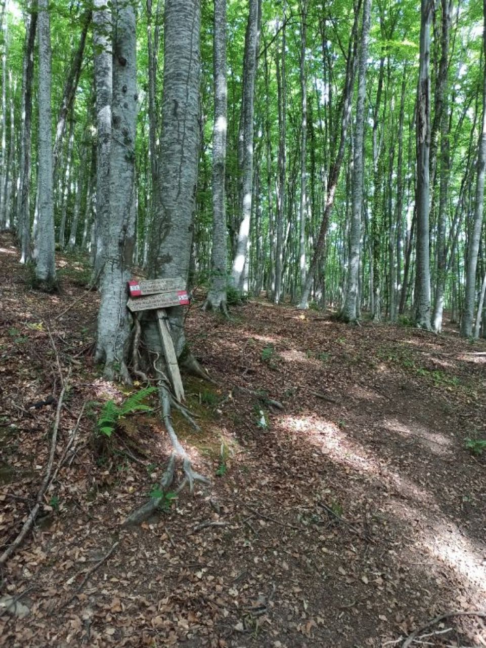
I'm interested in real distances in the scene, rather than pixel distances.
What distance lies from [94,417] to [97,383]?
2.03ft

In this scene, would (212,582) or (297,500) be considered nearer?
(212,582)

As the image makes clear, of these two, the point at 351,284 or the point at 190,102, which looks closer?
the point at 190,102

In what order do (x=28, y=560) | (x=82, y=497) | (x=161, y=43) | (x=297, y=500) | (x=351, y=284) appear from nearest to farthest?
(x=28, y=560), (x=82, y=497), (x=297, y=500), (x=351, y=284), (x=161, y=43)

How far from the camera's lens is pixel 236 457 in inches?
166

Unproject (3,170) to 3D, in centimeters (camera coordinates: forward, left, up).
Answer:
(1991, 1283, 821)

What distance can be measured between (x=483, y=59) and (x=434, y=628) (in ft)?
60.7

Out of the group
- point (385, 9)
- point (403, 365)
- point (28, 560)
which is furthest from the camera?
point (385, 9)

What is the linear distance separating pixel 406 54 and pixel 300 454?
1692cm

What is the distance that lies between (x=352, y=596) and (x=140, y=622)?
1.73 meters

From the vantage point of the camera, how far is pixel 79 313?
6.85m

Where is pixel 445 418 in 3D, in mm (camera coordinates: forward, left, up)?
(6098, -3324, -1546)

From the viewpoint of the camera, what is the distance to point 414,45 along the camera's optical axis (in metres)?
11.7

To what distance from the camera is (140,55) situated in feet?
57.7

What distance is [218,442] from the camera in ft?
14.1

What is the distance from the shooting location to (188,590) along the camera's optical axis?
278 cm

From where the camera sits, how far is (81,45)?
971 centimetres

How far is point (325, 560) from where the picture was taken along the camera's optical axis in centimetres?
335

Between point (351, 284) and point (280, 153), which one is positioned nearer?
point (351, 284)

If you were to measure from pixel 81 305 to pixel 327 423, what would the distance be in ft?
17.5

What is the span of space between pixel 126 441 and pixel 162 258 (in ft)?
7.29

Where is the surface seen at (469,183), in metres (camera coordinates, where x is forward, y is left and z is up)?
(16.73, -10.19, 6.33)

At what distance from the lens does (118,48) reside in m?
4.25
